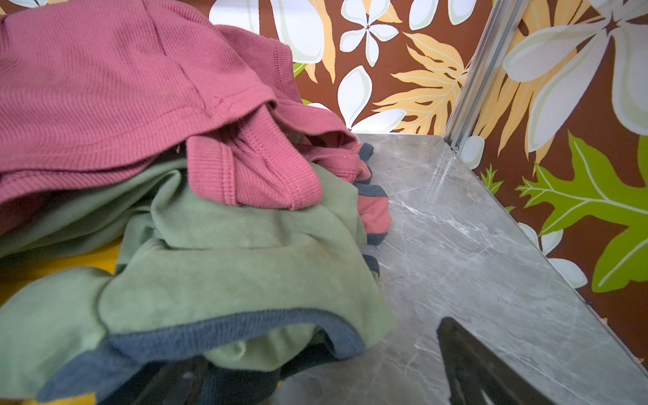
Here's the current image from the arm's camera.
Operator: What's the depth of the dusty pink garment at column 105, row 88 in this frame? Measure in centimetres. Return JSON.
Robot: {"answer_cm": 11.2}
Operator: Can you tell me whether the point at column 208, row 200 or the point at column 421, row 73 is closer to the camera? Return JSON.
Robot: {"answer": "point at column 208, row 200"}
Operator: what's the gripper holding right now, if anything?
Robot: It doesn't appear to be holding anything, though its left finger is right by the green fabric.
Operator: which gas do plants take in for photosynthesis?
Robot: Carbon dioxide
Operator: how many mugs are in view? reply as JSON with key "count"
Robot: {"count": 0}
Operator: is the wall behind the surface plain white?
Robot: No, it's patterned.
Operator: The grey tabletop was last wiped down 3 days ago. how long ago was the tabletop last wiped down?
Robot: 3 days ago
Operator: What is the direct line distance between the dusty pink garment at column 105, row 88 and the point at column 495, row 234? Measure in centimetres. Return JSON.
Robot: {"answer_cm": 36.2}
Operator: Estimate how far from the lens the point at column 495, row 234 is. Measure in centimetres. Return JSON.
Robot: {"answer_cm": 27.1}
